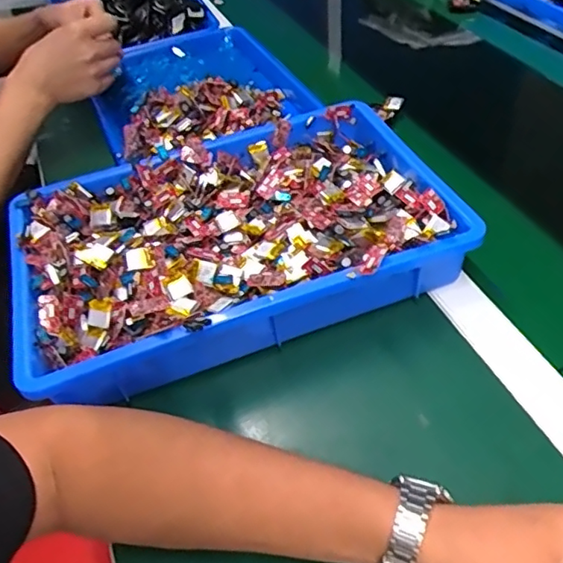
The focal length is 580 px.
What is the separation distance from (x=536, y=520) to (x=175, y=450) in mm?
196

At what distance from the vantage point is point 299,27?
56.40 inches

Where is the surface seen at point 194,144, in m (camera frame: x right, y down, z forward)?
(-0.085, -0.135, 0.569)

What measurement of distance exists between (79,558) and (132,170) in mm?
439

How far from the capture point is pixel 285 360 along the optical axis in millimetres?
474

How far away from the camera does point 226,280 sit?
0.452m

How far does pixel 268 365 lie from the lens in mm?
472

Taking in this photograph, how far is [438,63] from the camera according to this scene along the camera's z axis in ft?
5.973

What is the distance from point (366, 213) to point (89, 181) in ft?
0.888

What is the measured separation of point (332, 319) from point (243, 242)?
105 mm

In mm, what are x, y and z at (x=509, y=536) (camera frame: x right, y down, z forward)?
(112, 125, 280)

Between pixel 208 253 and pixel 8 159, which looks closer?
pixel 208 253

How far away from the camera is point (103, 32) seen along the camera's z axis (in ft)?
2.268

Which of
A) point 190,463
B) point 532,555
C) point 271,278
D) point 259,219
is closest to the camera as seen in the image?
point 532,555

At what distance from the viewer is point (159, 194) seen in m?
0.555

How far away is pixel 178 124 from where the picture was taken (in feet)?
2.128

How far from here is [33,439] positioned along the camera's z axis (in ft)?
1.125

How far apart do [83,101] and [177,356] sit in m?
0.441

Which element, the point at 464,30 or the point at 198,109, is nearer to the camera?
the point at 198,109

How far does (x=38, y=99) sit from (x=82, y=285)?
336 mm

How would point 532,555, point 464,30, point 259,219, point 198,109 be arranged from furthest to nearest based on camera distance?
point 464,30
point 198,109
point 259,219
point 532,555

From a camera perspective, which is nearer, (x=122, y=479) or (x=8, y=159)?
(x=122, y=479)

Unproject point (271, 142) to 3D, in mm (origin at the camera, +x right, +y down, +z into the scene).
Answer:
(-10, -142, 592)
